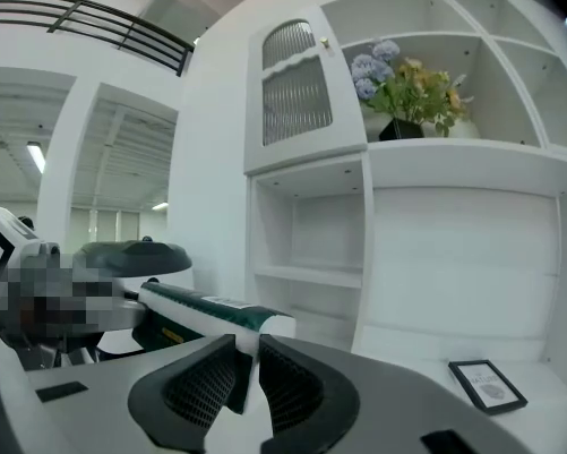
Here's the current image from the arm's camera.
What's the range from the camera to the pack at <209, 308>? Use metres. Roughly 0.104m.
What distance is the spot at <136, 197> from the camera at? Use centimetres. Roughly 377.6cm.
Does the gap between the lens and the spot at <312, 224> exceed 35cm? Yep.
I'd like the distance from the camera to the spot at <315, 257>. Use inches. Roughly 23.5in.
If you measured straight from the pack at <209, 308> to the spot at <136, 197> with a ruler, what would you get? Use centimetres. Roughly 554.8cm.
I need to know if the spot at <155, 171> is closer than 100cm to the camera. Nope.
